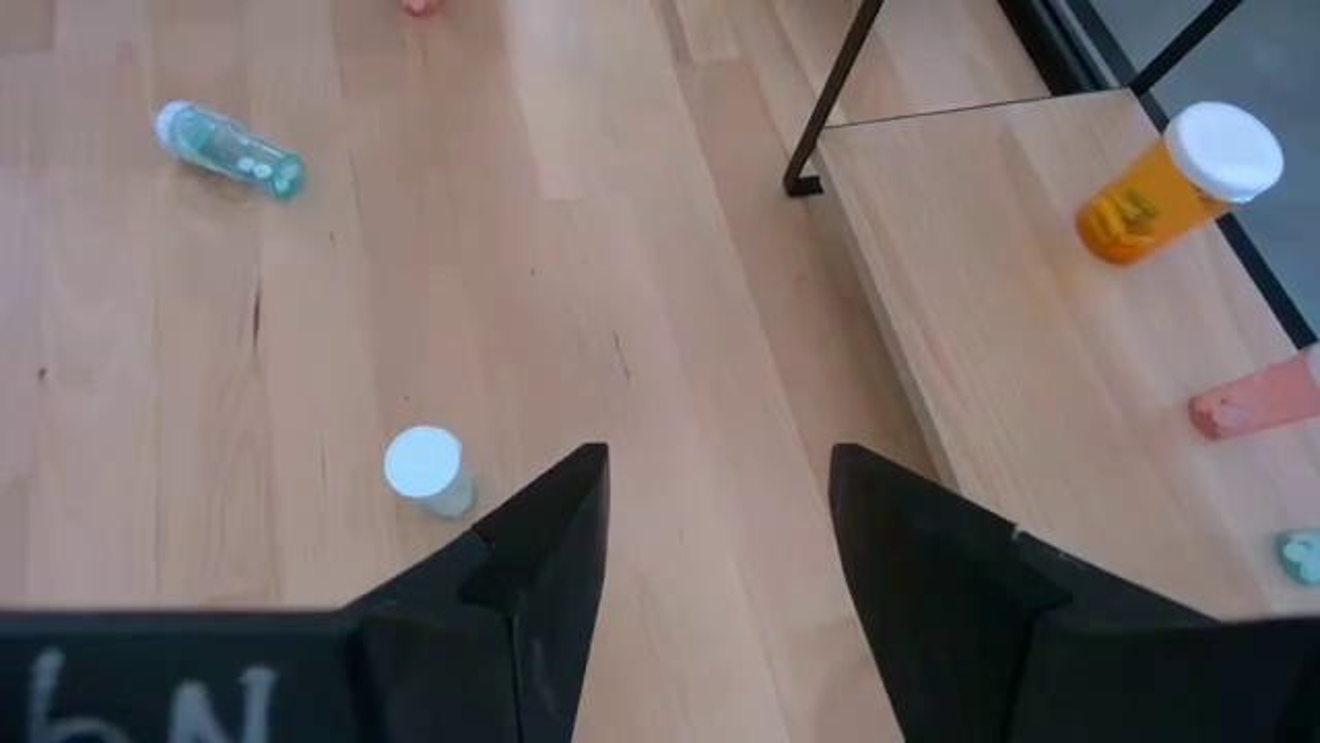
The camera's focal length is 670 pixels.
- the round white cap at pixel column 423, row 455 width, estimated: 0.026 m.
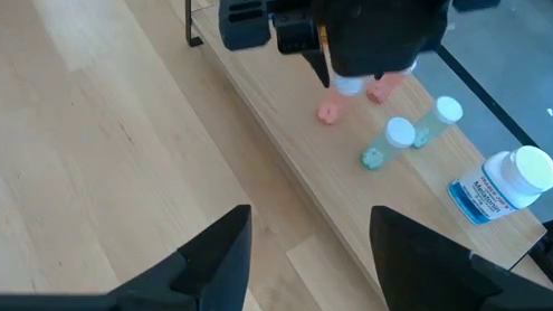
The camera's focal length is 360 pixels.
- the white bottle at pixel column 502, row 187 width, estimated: 0.048 m.
